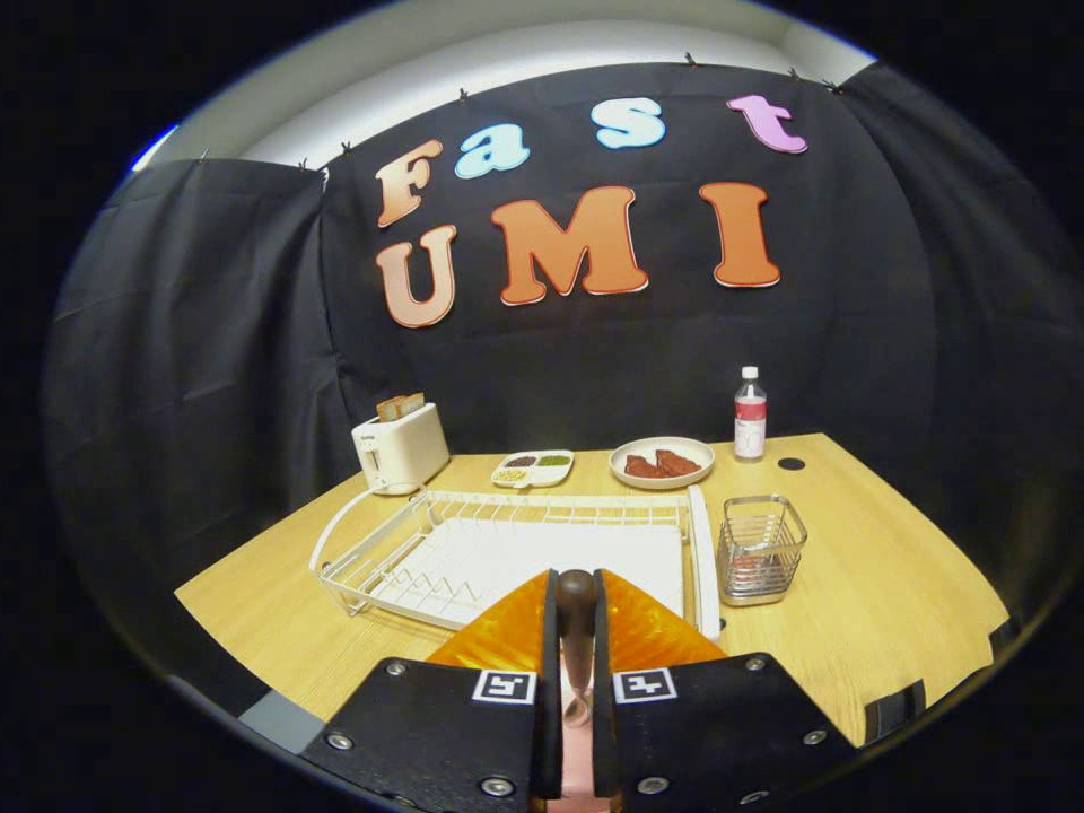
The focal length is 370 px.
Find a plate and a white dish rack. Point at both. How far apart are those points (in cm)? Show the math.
Plate: at (695, 449), depth ~ 66.7 cm
White dish rack: at (449, 554), depth ~ 42.8 cm
Gap across the image ~ 40.9 cm
Depth gap = 66.7 - 42.8 = 23.9 cm
Straight-line distance = sqrt(gap across the image**2 + depth gap**2) = sqrt(40.9**2 + 23.9**2) = 47.4 cm
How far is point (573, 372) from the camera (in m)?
0.823
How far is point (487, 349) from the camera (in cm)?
85.5
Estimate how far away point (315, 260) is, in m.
0.860
